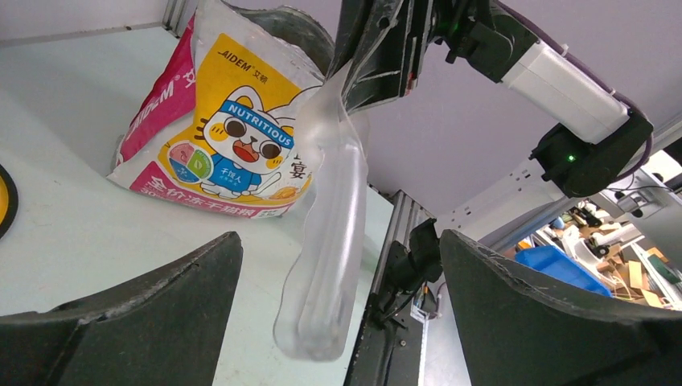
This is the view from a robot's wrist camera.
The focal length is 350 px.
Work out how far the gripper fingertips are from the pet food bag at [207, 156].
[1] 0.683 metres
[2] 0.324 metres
[2] 0.324 metres

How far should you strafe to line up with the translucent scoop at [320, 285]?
Left by 0.006 metres.

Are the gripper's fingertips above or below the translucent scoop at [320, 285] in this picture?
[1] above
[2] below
[1] above

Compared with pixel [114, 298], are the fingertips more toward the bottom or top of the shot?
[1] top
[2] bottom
[1] top

